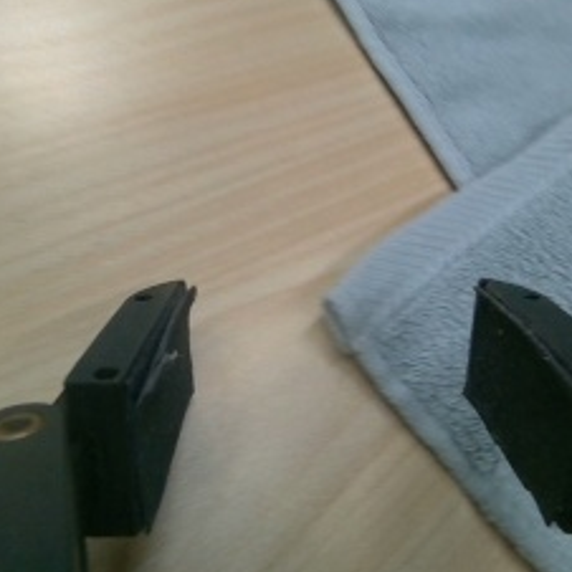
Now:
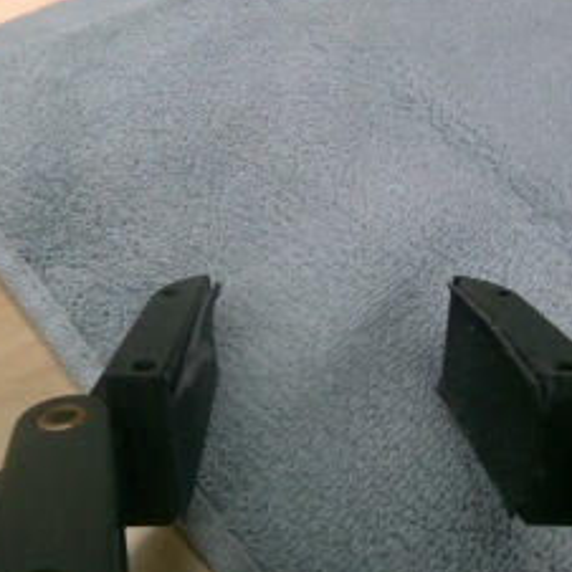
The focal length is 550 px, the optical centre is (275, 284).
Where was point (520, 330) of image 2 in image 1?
on the gripper
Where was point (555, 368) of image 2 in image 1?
on the gripper
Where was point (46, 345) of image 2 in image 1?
moved
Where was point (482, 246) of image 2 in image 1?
hidden
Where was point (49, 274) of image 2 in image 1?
moved
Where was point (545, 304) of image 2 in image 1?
out of view
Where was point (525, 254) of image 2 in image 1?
out of view
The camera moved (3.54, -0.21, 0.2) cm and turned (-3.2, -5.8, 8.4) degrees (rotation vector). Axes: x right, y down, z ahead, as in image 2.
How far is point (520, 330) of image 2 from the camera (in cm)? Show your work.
Same point in image 1: it moves with the camera, so can't triangulate
Depth ~ 8.0 cm
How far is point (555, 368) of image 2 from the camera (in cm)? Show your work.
Same point in image 1: it moves with the camera, so can't triangulate
Depth ~ 7.0 cm
